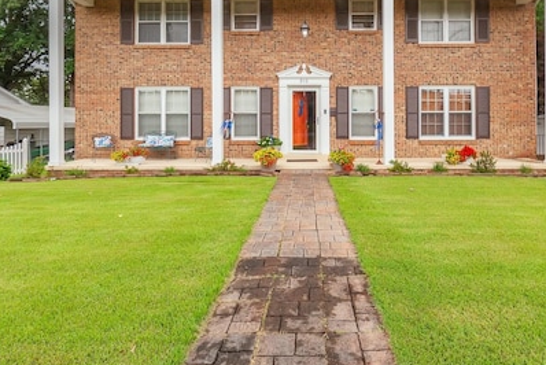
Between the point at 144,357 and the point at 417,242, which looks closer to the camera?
the point at 144,357

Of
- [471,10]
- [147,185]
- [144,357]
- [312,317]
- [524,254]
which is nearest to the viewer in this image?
[144,357]

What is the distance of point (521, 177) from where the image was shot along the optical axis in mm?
9915

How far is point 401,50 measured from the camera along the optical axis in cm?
1279

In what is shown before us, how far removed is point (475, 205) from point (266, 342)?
502 cm

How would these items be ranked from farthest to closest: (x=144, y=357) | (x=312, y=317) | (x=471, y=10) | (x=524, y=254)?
(x=471, y=10) → (x=524, y=254) → (x=312, y=317) → (x=144, y=357)

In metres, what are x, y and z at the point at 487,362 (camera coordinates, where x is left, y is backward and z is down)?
(-1.11, -2.34, 0.92)

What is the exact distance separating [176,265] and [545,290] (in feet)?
9.54

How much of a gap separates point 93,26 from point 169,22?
2.20m

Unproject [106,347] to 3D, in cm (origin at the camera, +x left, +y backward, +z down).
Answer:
(91, -261, 90)

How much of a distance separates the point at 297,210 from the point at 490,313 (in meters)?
3.84

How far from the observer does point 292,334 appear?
109 inches

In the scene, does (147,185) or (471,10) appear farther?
(471,10)

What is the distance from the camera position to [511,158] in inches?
501

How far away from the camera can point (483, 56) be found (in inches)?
496

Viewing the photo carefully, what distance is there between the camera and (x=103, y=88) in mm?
13372

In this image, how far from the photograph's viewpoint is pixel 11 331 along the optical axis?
9.26 feet

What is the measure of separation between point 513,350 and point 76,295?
2859 millimetres

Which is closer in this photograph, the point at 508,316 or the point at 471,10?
the point at 508,316

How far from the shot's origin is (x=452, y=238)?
15.6 feet

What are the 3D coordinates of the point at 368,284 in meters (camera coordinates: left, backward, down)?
(-0.74, -3.52, 0.78)

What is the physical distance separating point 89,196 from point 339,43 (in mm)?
8384

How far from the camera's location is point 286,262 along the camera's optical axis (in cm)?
418
